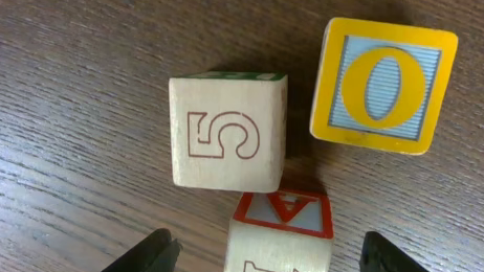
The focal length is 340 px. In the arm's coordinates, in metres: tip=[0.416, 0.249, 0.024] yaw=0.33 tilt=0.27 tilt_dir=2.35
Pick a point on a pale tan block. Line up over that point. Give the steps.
Pale tan block: at (227, 104)
Spot straight below the gripper: (265, 242)
Offset right in the picture ~ -0.011 m
Offset up in the picture ~ 0.040 m
Picture right, in the arm's axes = (cos(yaw), sin(yaw)) = (cos(0.33), sin(0.33)) = (0.946, 0.324)
Picture up, in the arm's axes = (-sin(yaw), cos(yaw)) = (-0.324, 0.946)
Move = offset right * picture right + offset up * picture up = -0.011 * (0.946, 0.324) + 0.040 * (-0.324, 0.946) = (-0.023, 0.034) m
Target = tip + move = (0.416, 0.249) + (-0.023, 0.034) = (0.393, 0.283) m
Distance to move = sqrt((-0.023)**2 + 0.034**2) = 0.041 m
Already lined up (within 0.02 m)? 0.041 >= 0.02, so no
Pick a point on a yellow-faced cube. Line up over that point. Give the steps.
Yellow-faced cube: at (386, 63)
Spot straight below the gripper: (265, 242)
Offset right in the picture ~ 0.030 m
Offset up in the picture ~ 0.050 m
Picture right, in the arm's axes = (cos(yaw), sin(yaw)) = (cos(0.33), sin(0.33)) = (0.946, 0.324)
Picture up, in the arm's axes = (-sin(yaw), cos(yaw)) = (-0.324, 0.946)
Move = offset right * picture right + offset up * picture up = 0.030 * (0.946, 0.324) + 0.050 * (-0.324, 0.946) = (0.012, 0.057) m
Target = tip + move = (0.416, 0.249) + (0.012, 0.057) = (0.428, 0.306) m
Distance to move = sqrt(0.012**2 + 0.057**2) = 0.058 m
Already lined up (within 0.02 m)? 0.058 >= 0.02, so no
